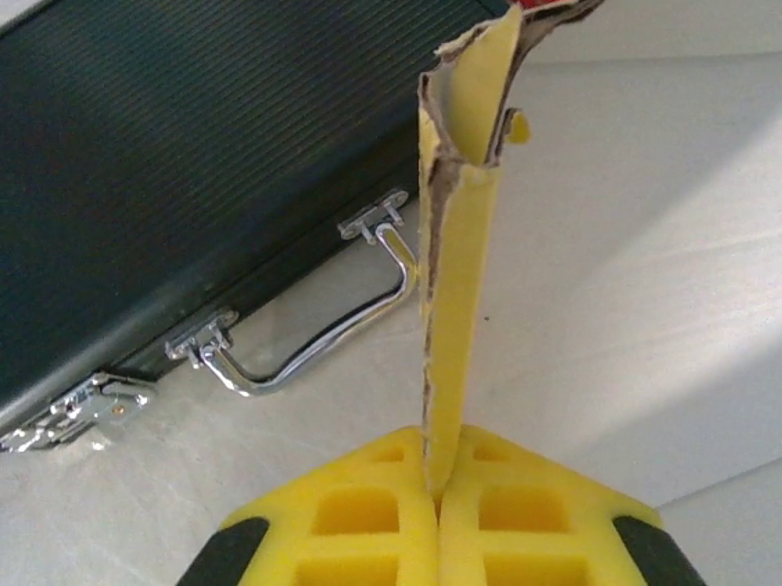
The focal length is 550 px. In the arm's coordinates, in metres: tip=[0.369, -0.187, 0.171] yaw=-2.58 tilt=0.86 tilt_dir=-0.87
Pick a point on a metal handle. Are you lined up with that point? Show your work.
Metal handle: pixel (216, 358)
Going straight down, the gripper lands at: (493, 471)
Error right in the image: about -0.119 m
Error up in the image: about 0.047 m
Image right, in the arm's axes = (cos(yaw), sin(yaw)) = (cos(-2.58), sin(-2.58)) = (-0.846, -0.533)
Image up, in the arm's axes = (-sin(yaw), cos(yaw)) = (0.533, -0.846)
Move = error right * image right + error up * image up = -0.119 * (-0.846, -0.533) + 0.047 * (0.533, -0.846) = (0.126, 0.024) m
Target = tip + move = (0.369, -0.187) + (0.126, 0.024) = (0.495, -0.163) m
Distance to move = sqrt(0.126^2 + 0.024^2) = 0.128 m
Lined up (within 0.02 m)? 0.128 >= 0.02, so no
